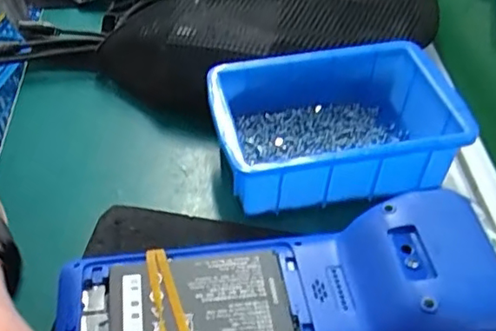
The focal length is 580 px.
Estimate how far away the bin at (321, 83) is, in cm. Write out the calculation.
Opposite edges: (220, 147), (470, 111)
Real span ~ 16.4 cm
Span in pixels = sqrt((470 - 220)**2 + (147 - 111)**2) = 253 px
Depth = focal length * real span / span in pixels = 580 * 16.4 / 253 = 37.6 cm
